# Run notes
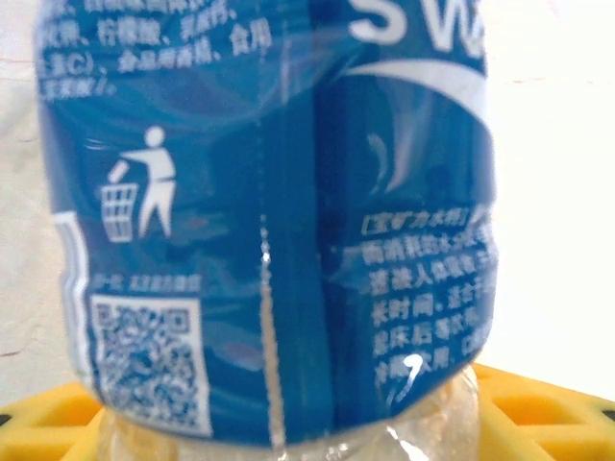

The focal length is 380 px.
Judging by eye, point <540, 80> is 94 millimetres from the camera.
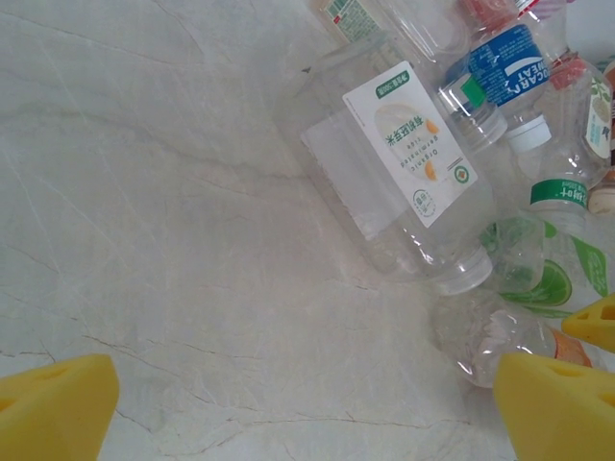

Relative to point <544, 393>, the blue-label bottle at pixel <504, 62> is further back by 194 millimetres.
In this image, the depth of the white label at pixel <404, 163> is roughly 213 millimetres.
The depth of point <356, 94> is 205 millimetres.
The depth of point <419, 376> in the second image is 251 millimetres.
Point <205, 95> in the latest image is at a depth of 223 millimetres.
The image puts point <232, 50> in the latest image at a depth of 237 millimetres.
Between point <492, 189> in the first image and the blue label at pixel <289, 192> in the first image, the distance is 64 millimetres.
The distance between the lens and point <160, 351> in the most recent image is 186 millimetres.
